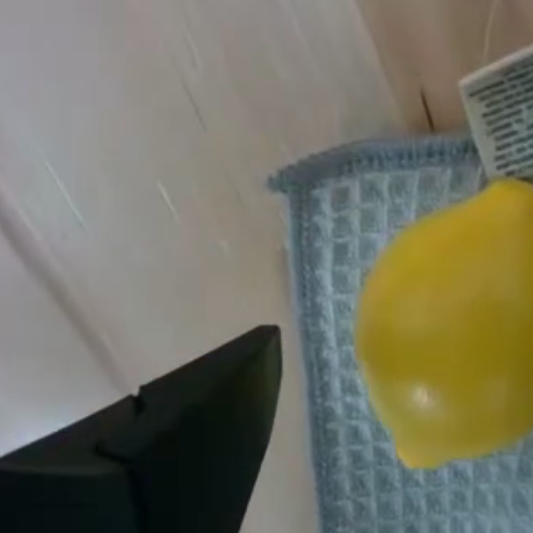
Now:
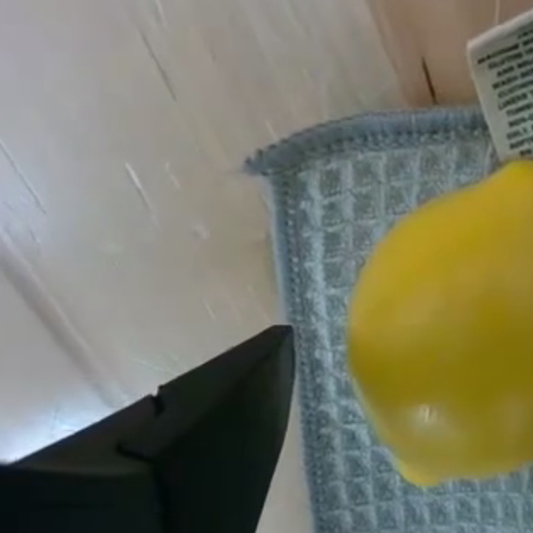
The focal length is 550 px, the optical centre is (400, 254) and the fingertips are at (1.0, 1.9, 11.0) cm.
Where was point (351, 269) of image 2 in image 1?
[356, 277]
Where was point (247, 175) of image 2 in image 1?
[269, 192]
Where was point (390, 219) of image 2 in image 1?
[391, 231]
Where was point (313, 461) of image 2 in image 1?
[320, 454]
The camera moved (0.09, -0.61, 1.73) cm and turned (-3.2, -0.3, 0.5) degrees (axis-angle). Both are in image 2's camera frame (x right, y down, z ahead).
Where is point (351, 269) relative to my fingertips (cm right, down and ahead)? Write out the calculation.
Same point in image 1: (356, 277)
Lens distortion: small
Corrected for the turn = (356, 277) rotated by (3.2, 0.3, -0.5) degrees = (359, 247)
Parallax in y = 247 - 269 = -22 px
Pixels from centre = 247 - 254 = -7 px
Depth = (focal length × move down - pixels from centre × move ahead) / parallax = (550 × (-0.61) - (-7) × 1.73) / (-22) = (-335.5 - (-12.11)) / (-22) = -323.39 / (-22) = 14.7 cm
Right of the camera = (x - centre x) × depth / focal length = (351 - 400) × 14.7 / 550 = -1.3 cm
Down from the camera = (y - centre y) × depth / focal length = (269 - 254) × 14.7 / 550 = 0.4 cm
From the fingertips = (right, down, depth) - fingertips = (-1.3, 0.4, 14.7) - (1.0, 1.9, 11.0) = (-2.3, -1.5, 3.7) cm
Between the fingers? no
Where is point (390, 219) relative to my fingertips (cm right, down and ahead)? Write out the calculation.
Same point in image 1: (391, 231)
Lens distortion: small
Corrected for the turn = (391, 231) rotated by (3.2, 0.3, -0.5) degrees = (394, 200)
Parallax in y = 200 - 219 = -19 px
Pixels from centre = 200 - 254 = -54 px
Depth = (focal length × move down - pixels from centre × move ahead) / parallax = (550 × (-0.61) - (-54) × 1.73) / (-19) = (-335.5 - (-93.42)) / (-19) = -242.08 / (-19) = 12.7 cm
Right of the camera = (x - centre x) × depth / focal length = (390 - 400) × 12.7 / 550 = -0.2 cm
Down from the camera = (y - centre y) × depth / focal length = (219 - 254) × 12.7 / 550 = -0.8 cm
From the fingertips = (right, down, depth) - fingertips = (-0.2, -0.8, 12.7) - (1.0, 1.9, 11.0) = (-1.2, -2.7, 1.7) cm
Between the fingers? no
